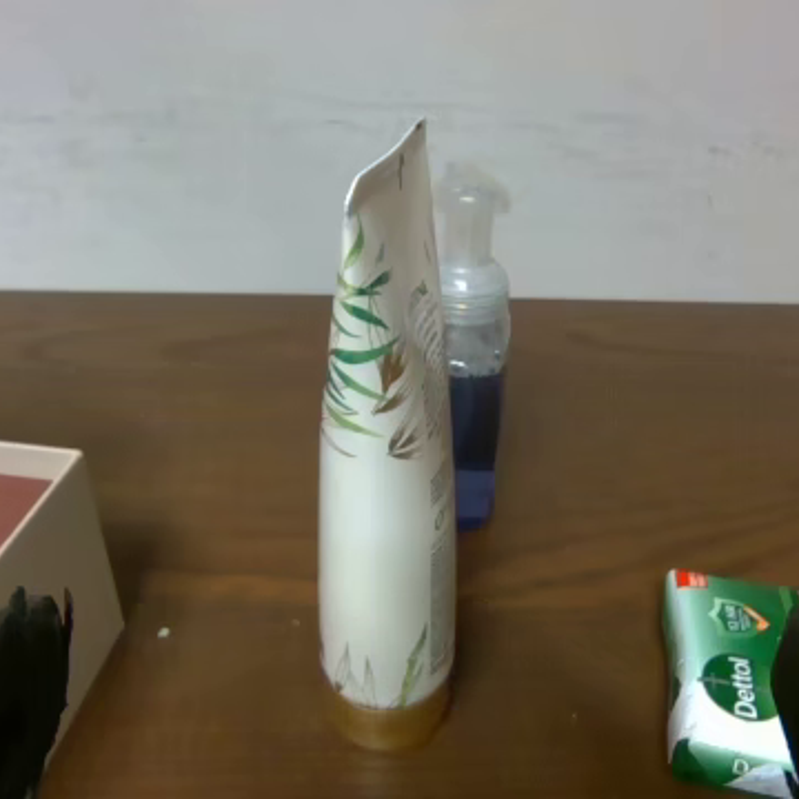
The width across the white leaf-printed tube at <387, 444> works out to 0.037 m.
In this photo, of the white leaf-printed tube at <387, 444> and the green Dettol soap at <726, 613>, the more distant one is the green Dettol soap.
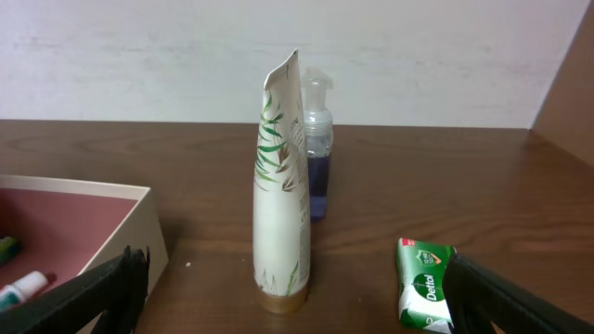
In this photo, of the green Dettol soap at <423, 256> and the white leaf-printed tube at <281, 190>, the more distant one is the green Dettol soap.
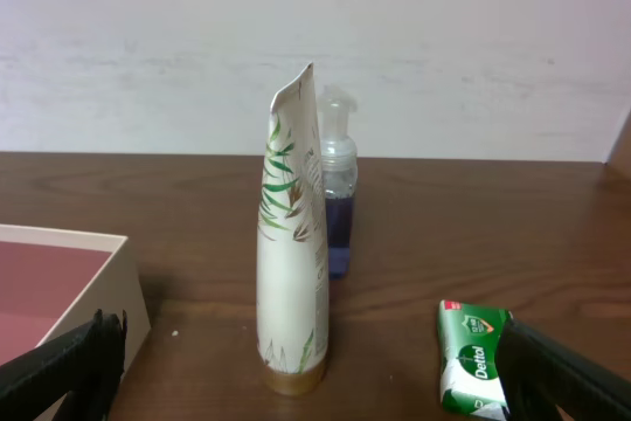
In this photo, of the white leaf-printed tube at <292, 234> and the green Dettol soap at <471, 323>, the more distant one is the green Dettol soap.
